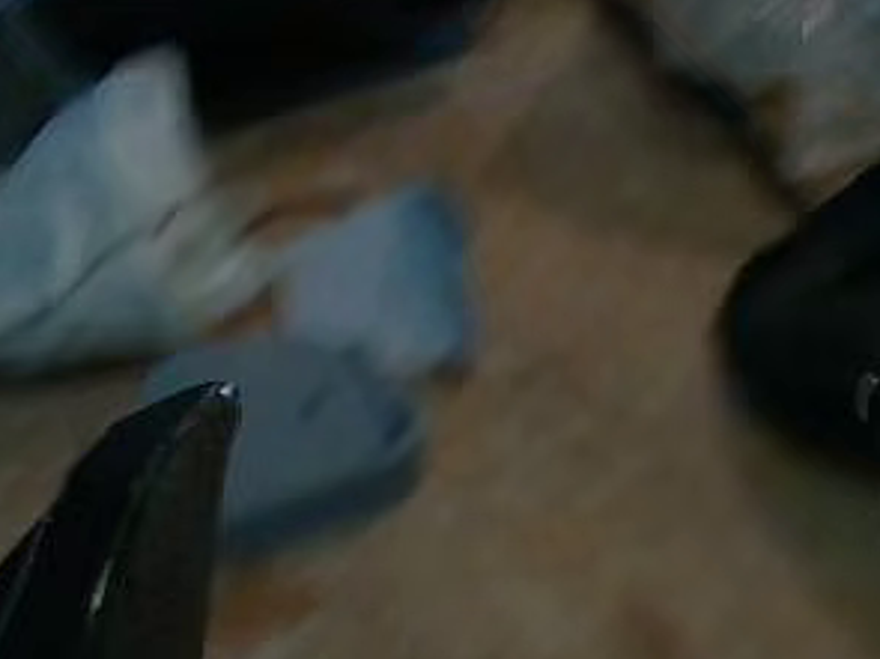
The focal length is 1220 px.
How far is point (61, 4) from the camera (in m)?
0.208
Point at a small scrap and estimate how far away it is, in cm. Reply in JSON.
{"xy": [374, 290], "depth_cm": 19.6}
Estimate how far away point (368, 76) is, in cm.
27.5
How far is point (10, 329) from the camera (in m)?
0.180
